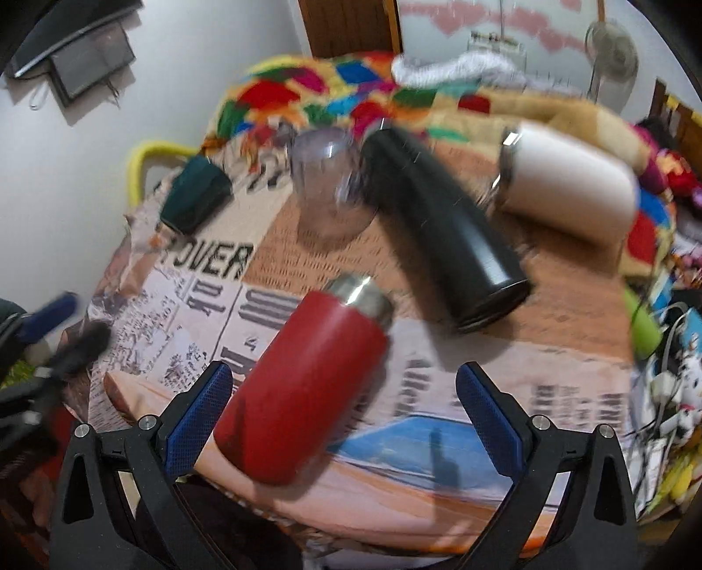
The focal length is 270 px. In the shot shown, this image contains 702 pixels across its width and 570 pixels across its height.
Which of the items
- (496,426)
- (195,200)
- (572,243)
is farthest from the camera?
(195,200)

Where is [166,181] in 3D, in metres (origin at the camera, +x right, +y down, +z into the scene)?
(-0.500, -0.308, 0.609)

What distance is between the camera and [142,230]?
42.6 cm

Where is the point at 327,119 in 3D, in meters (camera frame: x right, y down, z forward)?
(-0.039, -0.439, 0.600)

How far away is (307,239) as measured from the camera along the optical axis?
0.802 feet

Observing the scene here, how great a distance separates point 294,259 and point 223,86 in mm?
1809

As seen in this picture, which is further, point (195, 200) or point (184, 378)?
point (195, 200)

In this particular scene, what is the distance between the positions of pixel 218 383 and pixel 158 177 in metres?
1.46

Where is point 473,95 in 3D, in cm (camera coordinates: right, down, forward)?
(31.5, -46.7, 47.1)

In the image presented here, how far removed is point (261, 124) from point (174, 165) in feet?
3.44

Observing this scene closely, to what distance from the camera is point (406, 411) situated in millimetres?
156

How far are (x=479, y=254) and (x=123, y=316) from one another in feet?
1.53

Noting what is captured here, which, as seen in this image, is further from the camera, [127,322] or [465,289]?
[127,322]

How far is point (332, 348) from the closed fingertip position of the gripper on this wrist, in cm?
1.0

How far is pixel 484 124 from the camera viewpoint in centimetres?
43.0

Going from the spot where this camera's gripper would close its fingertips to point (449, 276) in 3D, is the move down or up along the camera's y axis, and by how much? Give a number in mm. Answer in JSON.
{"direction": "up", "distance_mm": 44}

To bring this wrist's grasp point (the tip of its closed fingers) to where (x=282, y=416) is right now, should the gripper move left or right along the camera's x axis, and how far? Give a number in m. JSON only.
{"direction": "left", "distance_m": 0.031}

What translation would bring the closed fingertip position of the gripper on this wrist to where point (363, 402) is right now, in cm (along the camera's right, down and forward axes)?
(1.2, 3.7, 3.6)

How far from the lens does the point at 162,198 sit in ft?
1.72

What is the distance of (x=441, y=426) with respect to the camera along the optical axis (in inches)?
5.76

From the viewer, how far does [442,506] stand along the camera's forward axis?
0.389 feet

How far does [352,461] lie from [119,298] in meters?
0.47

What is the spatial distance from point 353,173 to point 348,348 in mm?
143

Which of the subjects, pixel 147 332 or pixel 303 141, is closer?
pixel 303 141

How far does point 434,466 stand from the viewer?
0.13 meters

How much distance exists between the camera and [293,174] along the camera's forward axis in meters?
0.20

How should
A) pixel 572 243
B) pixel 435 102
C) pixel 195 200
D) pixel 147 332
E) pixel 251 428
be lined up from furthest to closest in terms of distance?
pixel 435 102
pixel 195 200
pixel 147 332
pixel 572 243
pixel 251 428
